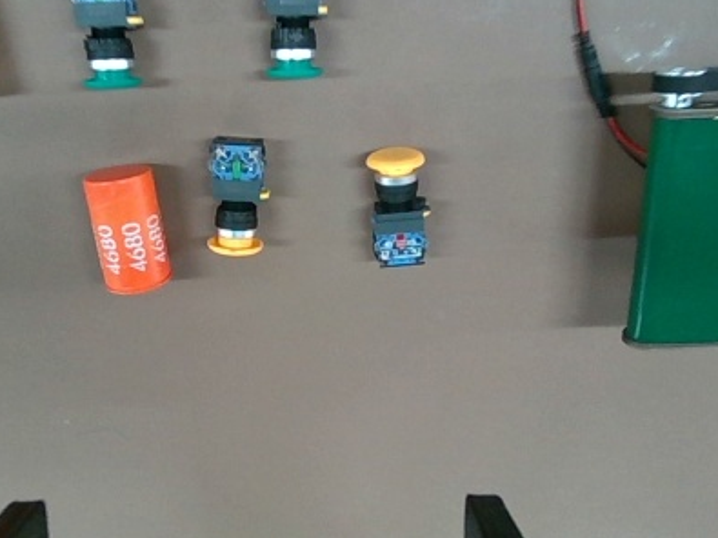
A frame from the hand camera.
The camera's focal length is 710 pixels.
Estimate depth: point (435, 495).
a: 16 cm
b: 61 cm
c: 31 cm
Answer: b
If I'm looking through this camera, how far away is point (649, 360)?
a: 57 cm
b: 101 cm
Answer: a
What's the z-distance of point (624, 531) from the camera?
a: 63 cm
b: 33 cm
c: 121 cm
d: 17 cm
Answer: a
How far is point (433, 535) to point (409, 42)?
a: 24 cm
b: 41 cm
c: 14 cm
Answer: b
